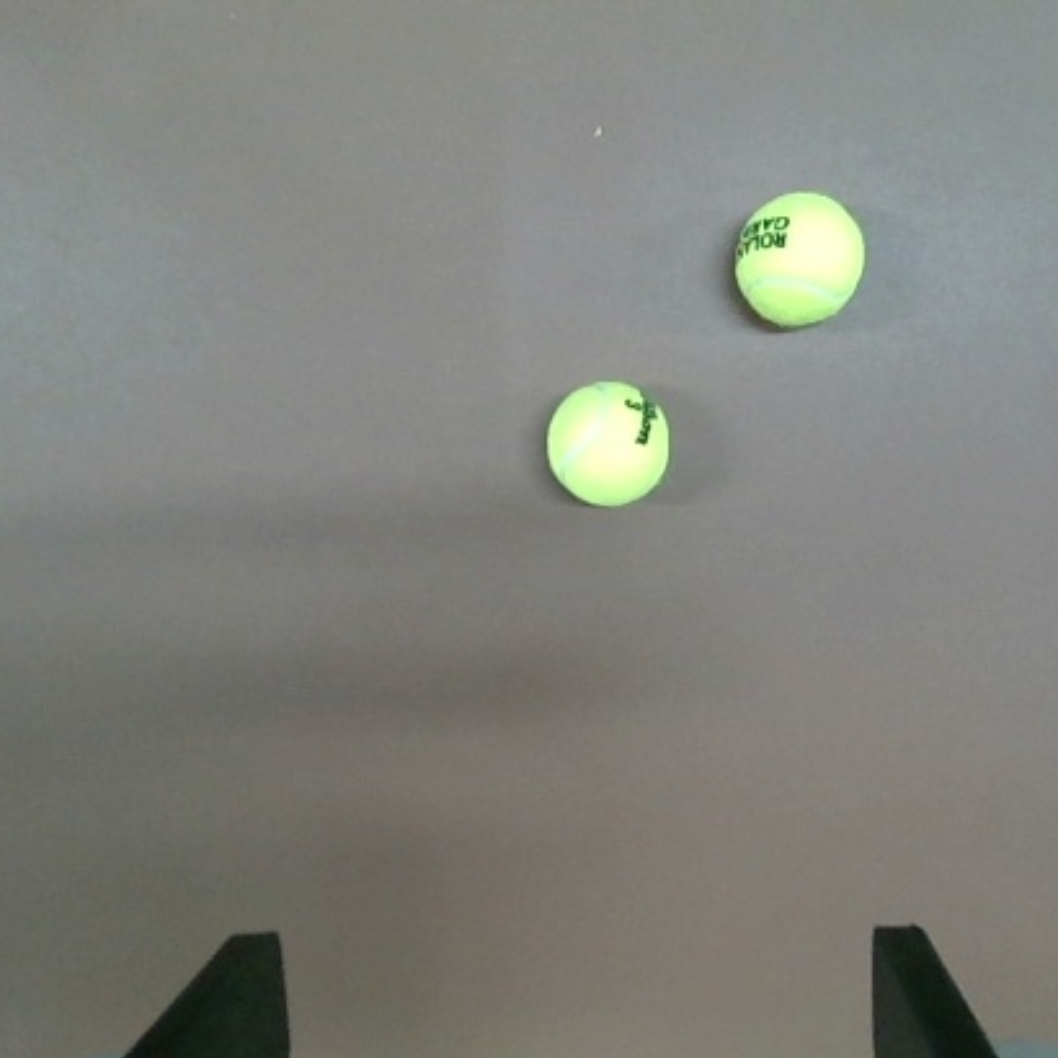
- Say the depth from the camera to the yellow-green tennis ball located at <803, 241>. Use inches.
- Approximately 19.8 in.
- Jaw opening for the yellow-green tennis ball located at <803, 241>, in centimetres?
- Looks like 6.5 cm.
